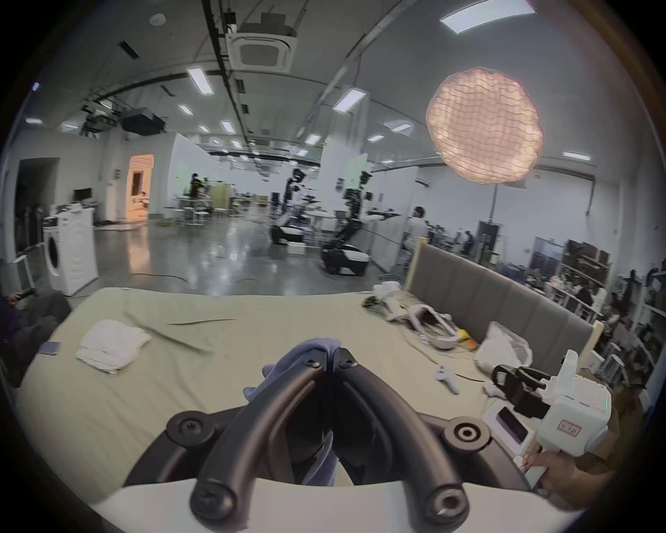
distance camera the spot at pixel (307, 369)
Approximately 0.08 m
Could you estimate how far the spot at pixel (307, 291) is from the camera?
Approximately 2.12 m
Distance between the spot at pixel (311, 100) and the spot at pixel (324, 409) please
Approximately 6.91 m
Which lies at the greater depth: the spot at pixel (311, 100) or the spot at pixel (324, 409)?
The spot at pixel (311, 100)
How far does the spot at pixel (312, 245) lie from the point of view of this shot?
Approximately 4.11 m
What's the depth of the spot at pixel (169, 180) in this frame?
Approximately 4.19 m
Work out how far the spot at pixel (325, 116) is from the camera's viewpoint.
Approximately 5.14 m
